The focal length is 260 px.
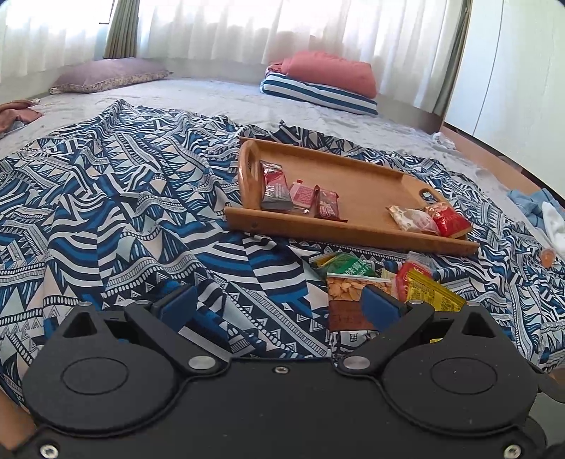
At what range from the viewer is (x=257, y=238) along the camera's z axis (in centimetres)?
26.6

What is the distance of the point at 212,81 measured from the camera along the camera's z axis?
1.362 m

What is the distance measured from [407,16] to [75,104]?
1.958 metres

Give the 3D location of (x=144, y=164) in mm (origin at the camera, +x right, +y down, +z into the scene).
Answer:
(-196, -84, 336)

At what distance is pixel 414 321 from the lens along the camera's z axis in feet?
0.254

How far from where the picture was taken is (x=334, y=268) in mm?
228

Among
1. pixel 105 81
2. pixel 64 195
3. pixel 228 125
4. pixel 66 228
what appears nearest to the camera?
pixel 66 228

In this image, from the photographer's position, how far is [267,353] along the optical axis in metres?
0.159

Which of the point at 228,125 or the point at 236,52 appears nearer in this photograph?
the point at 228,125

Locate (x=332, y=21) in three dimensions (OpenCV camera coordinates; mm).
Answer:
(333, -1297, 1312)

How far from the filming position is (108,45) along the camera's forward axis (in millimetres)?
1075

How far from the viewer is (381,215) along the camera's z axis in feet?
1.198

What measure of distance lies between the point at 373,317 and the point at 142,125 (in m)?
0.593

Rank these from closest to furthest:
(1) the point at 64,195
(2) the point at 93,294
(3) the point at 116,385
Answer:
1. (3) the point at 116,385
2. (2) the point at 93,294
3. (1) the point at 64,195

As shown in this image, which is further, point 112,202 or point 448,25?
point 448,25

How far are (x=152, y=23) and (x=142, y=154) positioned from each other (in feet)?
5.237

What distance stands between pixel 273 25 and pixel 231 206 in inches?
62.71

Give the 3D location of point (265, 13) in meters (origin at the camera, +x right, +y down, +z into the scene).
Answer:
(-0.101, -1.306, 1.267)

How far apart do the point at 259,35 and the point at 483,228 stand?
5.286 feet

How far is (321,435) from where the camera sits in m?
0.038

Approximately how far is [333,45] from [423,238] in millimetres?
1622

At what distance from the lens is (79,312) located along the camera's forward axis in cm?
7.1

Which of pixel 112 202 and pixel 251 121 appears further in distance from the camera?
pixel 251 121
